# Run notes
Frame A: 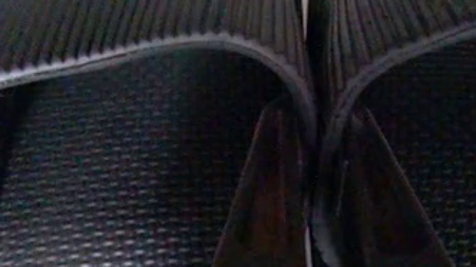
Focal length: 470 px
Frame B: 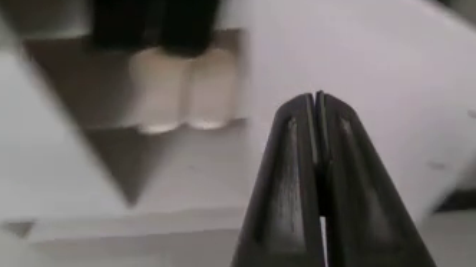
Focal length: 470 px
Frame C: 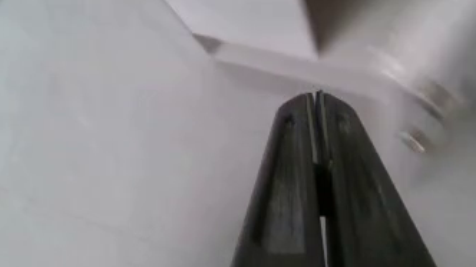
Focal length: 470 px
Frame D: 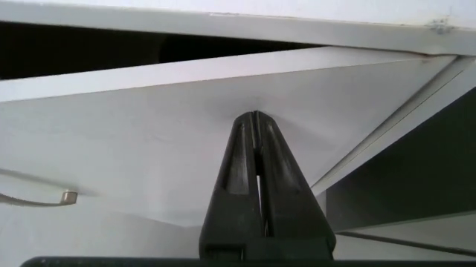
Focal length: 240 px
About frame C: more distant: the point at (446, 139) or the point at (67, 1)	point at (67, 1)
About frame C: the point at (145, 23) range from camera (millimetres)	1089
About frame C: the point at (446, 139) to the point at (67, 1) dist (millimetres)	916
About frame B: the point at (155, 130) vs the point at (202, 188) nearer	point at (155, 130)
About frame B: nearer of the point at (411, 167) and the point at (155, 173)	point at (411, 167)
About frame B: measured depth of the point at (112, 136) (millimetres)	1099
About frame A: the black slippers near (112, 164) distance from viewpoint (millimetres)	209
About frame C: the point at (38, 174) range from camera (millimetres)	1067
